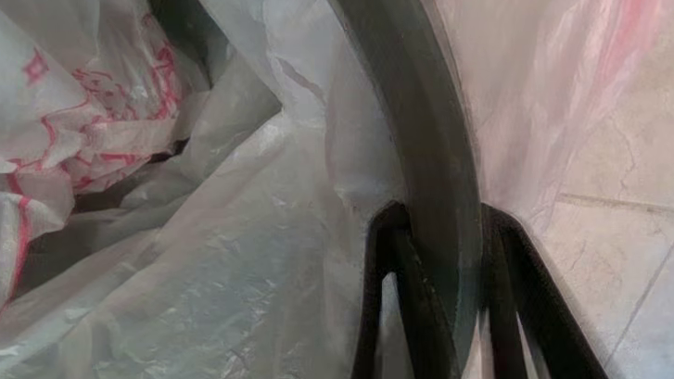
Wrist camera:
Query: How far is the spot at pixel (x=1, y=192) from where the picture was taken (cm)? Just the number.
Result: 20.7
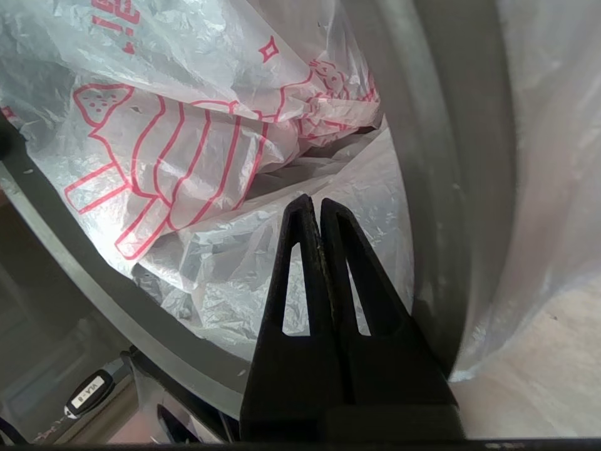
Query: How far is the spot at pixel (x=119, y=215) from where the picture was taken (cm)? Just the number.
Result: 19.9
